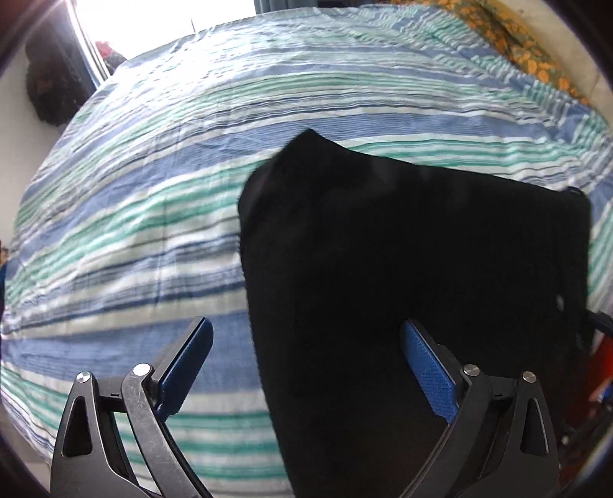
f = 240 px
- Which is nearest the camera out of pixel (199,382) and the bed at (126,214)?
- Pixel (199,382).
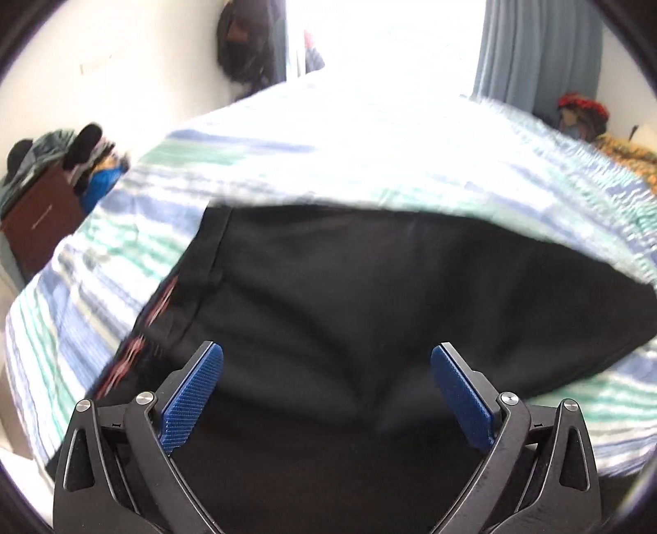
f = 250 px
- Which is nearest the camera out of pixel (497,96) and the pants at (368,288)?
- The pants at (368,288).
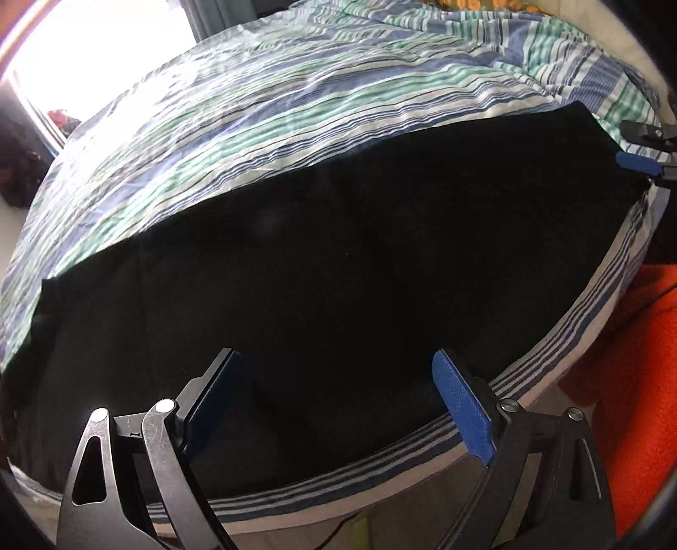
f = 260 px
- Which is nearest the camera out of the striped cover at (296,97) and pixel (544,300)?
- Pixel (544,300).
